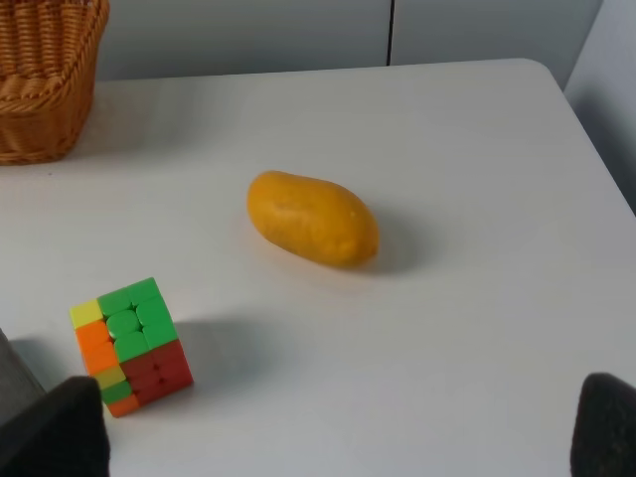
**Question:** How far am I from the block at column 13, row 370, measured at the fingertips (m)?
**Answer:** 0.331 meters away.

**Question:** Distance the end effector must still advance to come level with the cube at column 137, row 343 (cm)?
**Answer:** Looks like 20.7 centimeters.

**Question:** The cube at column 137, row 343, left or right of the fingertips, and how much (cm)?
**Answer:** I'd say 10.2 centimeters left.

